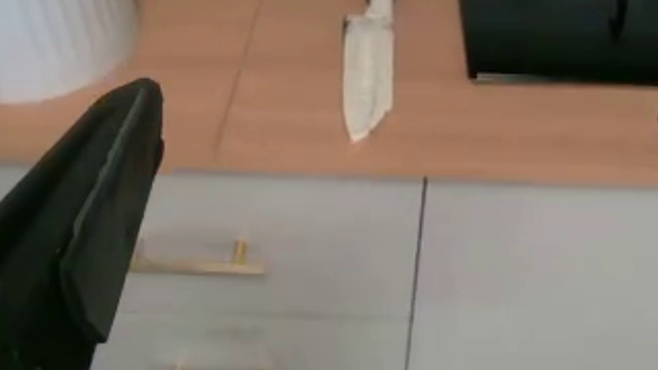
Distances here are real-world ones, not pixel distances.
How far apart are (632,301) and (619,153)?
187 millimetres

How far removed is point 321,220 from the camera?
0.538 m

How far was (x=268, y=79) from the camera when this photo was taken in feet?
1.748

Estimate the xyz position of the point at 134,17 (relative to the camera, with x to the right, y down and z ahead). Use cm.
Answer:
(-16.6, -14.4, 57.6)

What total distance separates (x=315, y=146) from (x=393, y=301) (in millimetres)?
207

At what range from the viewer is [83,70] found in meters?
0.530

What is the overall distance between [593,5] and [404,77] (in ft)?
0.696

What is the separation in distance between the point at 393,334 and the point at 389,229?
0.168 m

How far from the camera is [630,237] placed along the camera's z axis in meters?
0.517

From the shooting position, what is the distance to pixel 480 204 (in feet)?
1.652

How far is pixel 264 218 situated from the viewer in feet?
1.783

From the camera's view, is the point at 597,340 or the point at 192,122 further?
the point at 597,340

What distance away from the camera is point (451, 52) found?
0.553 m

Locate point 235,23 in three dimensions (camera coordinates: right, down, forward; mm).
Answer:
(-82, -143, 591)

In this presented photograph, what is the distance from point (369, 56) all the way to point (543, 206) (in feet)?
0.583

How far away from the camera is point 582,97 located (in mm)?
510

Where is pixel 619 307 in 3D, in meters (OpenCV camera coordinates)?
(0.263, 0.110, 0.605)

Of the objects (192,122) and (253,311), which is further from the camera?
(253,311)

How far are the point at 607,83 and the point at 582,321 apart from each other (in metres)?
0.236

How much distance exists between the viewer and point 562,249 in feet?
1.779
